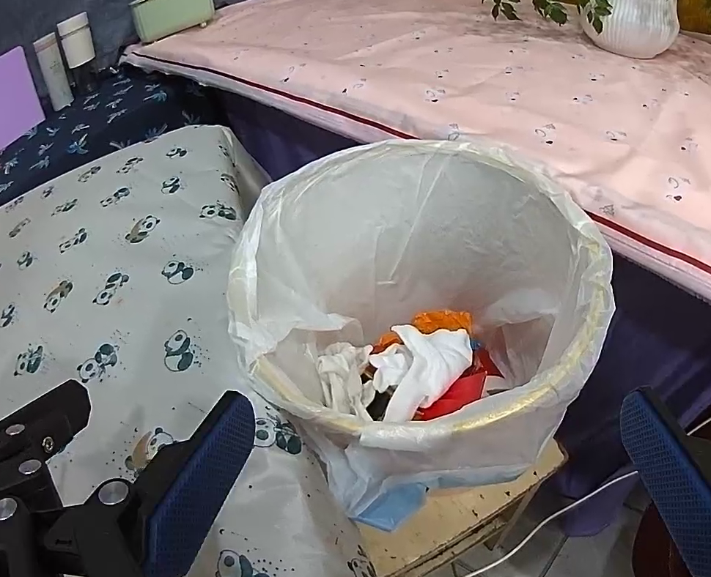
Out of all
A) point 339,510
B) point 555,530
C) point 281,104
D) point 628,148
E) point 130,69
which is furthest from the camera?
point 130,69

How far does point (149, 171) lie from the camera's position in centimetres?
46.4

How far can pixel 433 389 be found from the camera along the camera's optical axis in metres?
0.35

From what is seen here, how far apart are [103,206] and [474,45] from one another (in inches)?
20.14

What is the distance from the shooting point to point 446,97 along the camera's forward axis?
412mm

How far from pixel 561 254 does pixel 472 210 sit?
98 millimetres

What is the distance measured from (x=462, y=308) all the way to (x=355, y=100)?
0.792 ft

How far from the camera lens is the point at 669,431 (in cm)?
7.5

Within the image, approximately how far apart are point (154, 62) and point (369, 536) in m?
0.88

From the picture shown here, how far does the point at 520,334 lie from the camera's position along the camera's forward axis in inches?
16.06

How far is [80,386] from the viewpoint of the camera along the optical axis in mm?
147

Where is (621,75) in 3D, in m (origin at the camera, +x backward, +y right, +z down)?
(-0.453, 0.325, -0.270)

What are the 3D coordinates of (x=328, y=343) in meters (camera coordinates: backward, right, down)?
(-0.379, -0.023, 0.046)

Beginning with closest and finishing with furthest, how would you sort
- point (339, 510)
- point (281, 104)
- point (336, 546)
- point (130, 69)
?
point (336, 546) < point (339, 510) < point (281, 104) < point (130, 69)

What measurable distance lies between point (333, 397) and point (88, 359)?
18.7 cm

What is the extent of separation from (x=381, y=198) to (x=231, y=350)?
193mm

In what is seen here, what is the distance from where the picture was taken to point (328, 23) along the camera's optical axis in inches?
28.22

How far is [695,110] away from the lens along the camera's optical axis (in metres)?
0.38

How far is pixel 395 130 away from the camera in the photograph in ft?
1.30

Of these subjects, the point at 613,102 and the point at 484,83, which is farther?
the point at 484,83

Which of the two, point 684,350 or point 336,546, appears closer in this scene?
point 336,546

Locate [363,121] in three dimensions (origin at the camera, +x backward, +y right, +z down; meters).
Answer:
(-0.422, 0.005, -0.162)

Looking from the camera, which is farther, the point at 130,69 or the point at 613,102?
the point at 130,69
